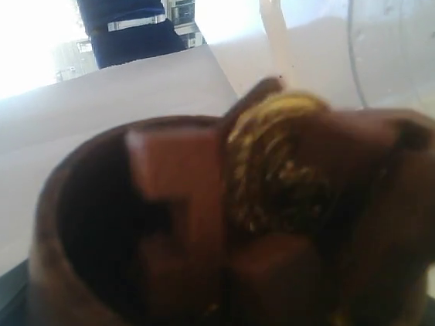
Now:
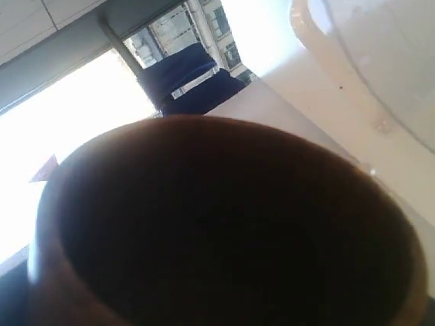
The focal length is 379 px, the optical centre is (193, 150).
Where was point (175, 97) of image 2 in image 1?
[109, 29]
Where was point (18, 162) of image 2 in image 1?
out of view
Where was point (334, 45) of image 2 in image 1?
[291, 38]
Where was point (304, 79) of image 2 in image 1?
[248, 61]
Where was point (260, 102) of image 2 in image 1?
[199, 67]
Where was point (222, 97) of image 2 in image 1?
[159, 49]
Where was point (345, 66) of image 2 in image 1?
[293, 62]
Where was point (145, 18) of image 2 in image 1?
out of view
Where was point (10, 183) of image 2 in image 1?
out of view
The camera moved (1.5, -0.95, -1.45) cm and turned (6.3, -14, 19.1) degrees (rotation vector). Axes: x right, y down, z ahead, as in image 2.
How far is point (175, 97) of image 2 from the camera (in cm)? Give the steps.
Same point in image 1: (109, 29)
Lens distortion: small
Without the rotation = (109, 29) rotated by (-6.3, 14, -19.1) degrees = (176, 93)
Parallax in y = 93 - 97 = -4 px, too small to triangulate
Depth: about 152.2 cm
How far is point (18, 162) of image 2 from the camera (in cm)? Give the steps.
Same point in image 1: out of view, so can't triangulate
Depth: about 242.5 cm
